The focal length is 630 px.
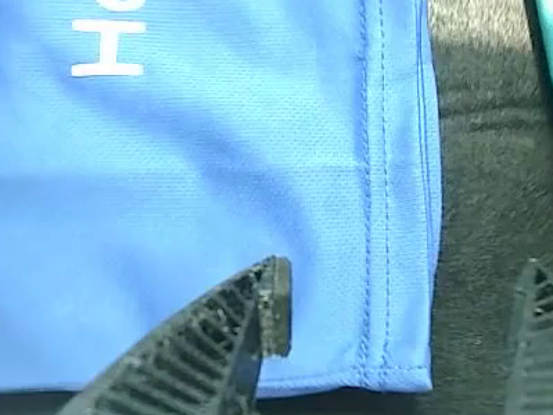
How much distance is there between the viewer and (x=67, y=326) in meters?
0.187

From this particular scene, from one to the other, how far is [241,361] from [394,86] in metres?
0.105

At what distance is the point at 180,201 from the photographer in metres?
0.182

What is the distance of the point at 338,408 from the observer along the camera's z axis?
201 millimetres

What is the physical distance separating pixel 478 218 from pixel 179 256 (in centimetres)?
9.5

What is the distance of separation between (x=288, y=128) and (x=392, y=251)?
4.7 cm

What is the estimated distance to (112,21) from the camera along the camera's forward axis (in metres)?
0.184

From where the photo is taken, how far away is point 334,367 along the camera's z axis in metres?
0.184

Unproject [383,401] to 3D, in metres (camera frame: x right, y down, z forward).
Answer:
(0.034, 0.061, 0.200)

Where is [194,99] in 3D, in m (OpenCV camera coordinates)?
(-0.023, -0.031, 0.180)

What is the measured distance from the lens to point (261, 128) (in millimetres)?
181

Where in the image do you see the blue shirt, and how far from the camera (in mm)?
(150, 157), 183 mm

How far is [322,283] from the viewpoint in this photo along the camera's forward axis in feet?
0.605

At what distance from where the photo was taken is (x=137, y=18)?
0.184 m

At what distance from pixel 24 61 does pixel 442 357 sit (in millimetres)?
155
